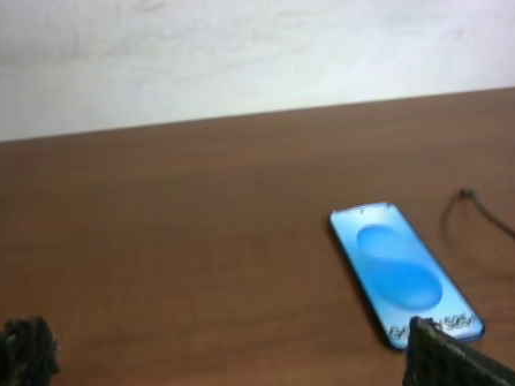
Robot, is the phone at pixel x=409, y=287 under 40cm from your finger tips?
yes
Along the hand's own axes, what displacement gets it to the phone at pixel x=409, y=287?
14.8cm right, 12.9cm down, 18.6cm forward
